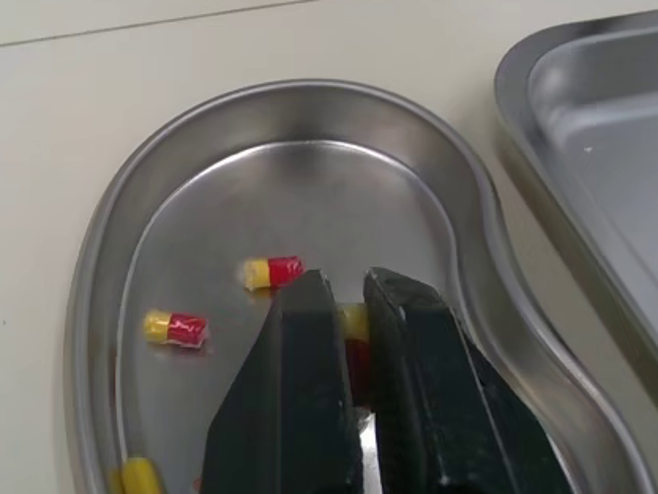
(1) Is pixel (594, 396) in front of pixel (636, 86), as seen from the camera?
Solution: yes
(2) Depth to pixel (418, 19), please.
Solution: 26.2 cm
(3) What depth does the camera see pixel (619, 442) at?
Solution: 13.5 cm
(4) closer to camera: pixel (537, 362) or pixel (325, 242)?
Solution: pixel (537, 362)
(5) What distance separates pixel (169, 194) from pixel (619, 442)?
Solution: 13.4 cm
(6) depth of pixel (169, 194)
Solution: 18.7 cm
